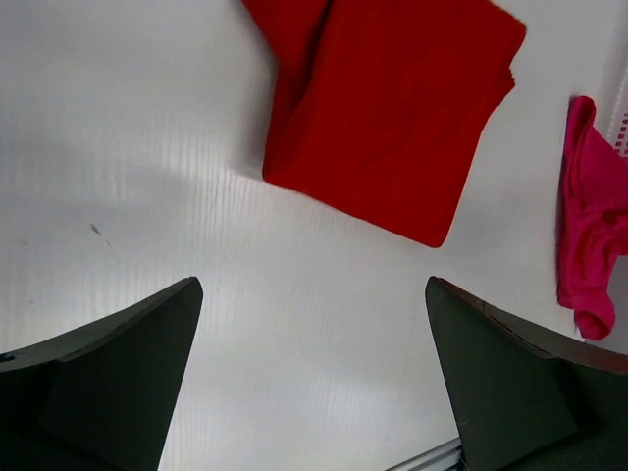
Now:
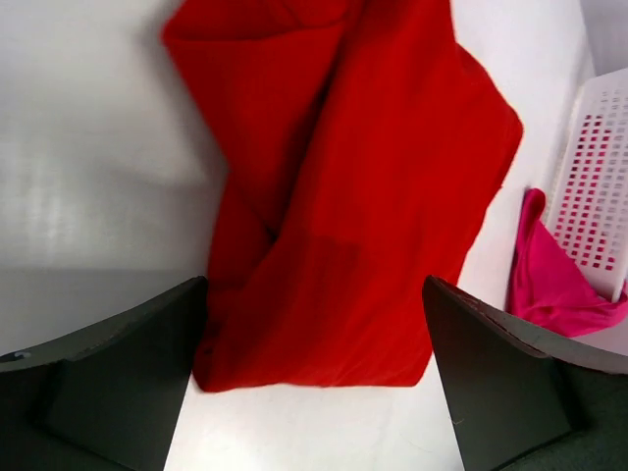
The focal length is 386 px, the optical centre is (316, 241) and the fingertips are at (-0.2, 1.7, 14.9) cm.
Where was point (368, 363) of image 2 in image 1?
[382, 206]
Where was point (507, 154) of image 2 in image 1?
[510, 49]
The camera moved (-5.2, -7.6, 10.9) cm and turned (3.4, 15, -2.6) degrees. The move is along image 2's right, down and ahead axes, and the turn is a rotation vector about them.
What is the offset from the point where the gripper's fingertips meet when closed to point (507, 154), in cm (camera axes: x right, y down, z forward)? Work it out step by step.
In image 1: (510, 49)
Lens distortion: small
Without the rotation = (510, 49) rotated by (-3.4, -15, 2.6) degrees = (400, 98)
Shift in x = 400 - 507 = -107 px
Pixels from centre = 400 - 316 = 84 px
Depth = (focal length * move right - pixels from centre * move ahead) / shift = (386 * (-5.2) - 84 * 10.9) / (-107) = (-2007.2 - 915.6) / (-107) = -2922.8 / (-107) = 27.3 cm
Right of the camera = (x - centre x) * depth / focal length = (507 - 316) * 27.3 / 386 = 13.5 cm
Down from the camera = (y - centre y) * depth / focal length = (154 - 241) * 27.3 / 386 = -6.2 cm
From the fingertips = (right, down, depth) - fingertips = (13.5, -6.2, 27.3) - (-0.2, 1.7, 14.9) = (13.7, -7.9, 12.4) cm
Between the fingers? no
